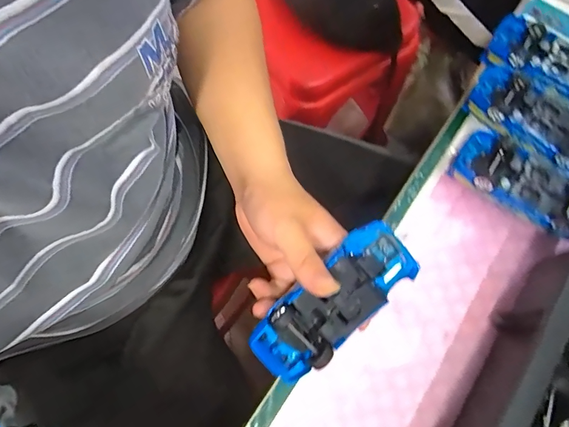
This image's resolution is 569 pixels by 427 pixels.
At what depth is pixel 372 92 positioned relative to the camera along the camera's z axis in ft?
3.475

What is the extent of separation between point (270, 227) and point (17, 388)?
32.9 centimetres

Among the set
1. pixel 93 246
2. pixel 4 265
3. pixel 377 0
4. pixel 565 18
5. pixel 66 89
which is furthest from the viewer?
pixel 377 0

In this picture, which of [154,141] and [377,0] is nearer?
[154,141]

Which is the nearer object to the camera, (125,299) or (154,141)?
(154,141)

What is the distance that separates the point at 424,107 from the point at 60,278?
1.109m

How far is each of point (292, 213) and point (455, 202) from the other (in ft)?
0.625

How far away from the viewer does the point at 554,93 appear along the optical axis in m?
0.395

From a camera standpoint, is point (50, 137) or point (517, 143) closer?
point (50, 137)

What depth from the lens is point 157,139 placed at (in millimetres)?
324

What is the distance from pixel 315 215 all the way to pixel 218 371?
0.842 feet

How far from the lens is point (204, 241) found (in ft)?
1.445

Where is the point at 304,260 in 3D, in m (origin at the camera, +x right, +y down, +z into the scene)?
(0.014, 0.032, 0.268)

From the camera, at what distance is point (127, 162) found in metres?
0.305

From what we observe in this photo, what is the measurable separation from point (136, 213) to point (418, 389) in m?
0.277

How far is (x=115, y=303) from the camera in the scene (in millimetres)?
388

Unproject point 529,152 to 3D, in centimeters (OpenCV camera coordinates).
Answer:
(23.2, -5.8, 37.4)

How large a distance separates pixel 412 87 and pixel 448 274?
962mm

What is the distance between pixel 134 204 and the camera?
1.046ft

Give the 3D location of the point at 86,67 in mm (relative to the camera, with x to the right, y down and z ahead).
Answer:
(-113, -83, 225)

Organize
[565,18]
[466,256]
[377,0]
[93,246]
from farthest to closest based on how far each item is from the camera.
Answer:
[377,0], [565,18], [466,256], [93,246]

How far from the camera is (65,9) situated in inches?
8.05

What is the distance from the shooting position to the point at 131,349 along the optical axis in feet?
1.287
